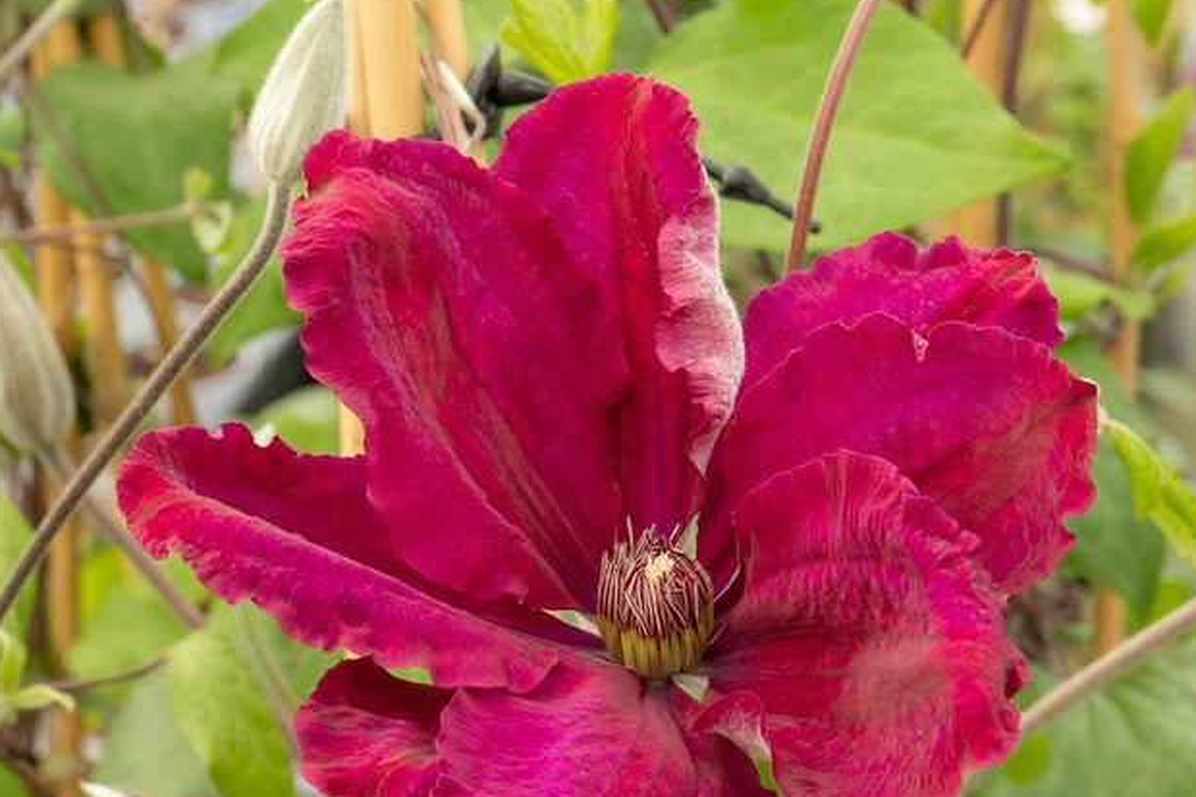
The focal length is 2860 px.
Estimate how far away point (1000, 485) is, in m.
0.427
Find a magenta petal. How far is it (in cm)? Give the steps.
Location: (462, 365)
Endpoints: (346, 134), (570, 604)
Size in pixels = sqrt((570 - 346)**2 + (604 - 134)**2) = 521 px
Actual size ~ 8.1 cm
Distance from the camera = focal length * actual size / size in pixels = 2860 * 8.1 / 521 = 44.5 cm
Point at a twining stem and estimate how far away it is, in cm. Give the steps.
Location: (130, 549)
Endpoints: (49, 454), (199, 626)
Size in pixels = sqrt((199 - 49)**2 + (626 - 454)**2) = 228 px
Actual size ~ 4.5 cm
Distance from the camera = focal length * actual size / size in pixels = 2860 * 4.5 / 228 = 56.4 cm
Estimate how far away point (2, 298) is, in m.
0.518
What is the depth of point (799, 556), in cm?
43.1
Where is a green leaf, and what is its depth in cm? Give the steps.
Location: (876, 128)
Endpoints: (656, 54), (1054, 170)
Size in pixels = sqrt((1054 - 656)**2 + (170 - 54)**2) = 415 px
Actual size ~ 8.2 cm
Distance from the camera = focal length * actual size / size in pixels = 2860 * 8.2 / 415 = 56.5 cm
